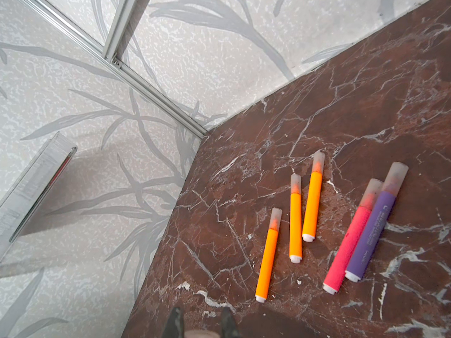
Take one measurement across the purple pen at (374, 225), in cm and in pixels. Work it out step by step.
Real span ~ 13.5 cm
Edge pixels: (351, 280), (401, 163)
Span in pixels = sqrt((401 - 351)**2 + (280 - 163)**2) = 127 px
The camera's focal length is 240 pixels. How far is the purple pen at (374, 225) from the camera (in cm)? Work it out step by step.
Depth = focal length * real span / span in pixels = 240 * 13.5 / 127 = 25.5 cm
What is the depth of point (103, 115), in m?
0.76
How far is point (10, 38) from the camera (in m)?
0.65
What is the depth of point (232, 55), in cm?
61.7
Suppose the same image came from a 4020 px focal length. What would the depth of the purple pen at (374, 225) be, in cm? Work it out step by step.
Depth = focal length * real span / span in pixels = 4020 * 13.5 / 127 = 427.3 cm
